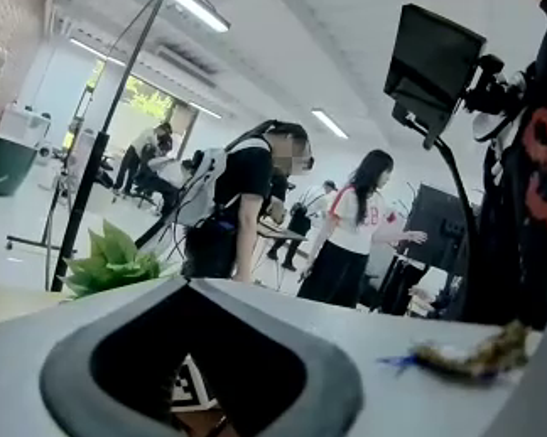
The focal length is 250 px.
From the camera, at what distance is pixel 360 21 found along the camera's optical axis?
1.934 m

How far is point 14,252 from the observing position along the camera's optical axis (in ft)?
4.288

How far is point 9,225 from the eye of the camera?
59.21 inches

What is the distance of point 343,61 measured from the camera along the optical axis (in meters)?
2.652

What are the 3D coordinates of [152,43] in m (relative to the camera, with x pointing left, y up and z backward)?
(1.979, 2.956, -3.297)

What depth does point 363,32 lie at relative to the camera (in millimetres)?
2088

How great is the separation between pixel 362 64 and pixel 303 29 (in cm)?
101.7

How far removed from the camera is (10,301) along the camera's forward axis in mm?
389

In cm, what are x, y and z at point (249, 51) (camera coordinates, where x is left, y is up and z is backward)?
(26.2, 237.2, -313.1)

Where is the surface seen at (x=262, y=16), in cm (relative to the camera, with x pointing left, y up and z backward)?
(1.6, 215.2, -220.4)

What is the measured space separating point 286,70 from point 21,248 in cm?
383.9

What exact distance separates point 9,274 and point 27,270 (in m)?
0.146

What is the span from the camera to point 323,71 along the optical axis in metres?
3.088

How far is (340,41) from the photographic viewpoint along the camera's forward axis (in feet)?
7.723

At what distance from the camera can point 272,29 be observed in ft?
7.921
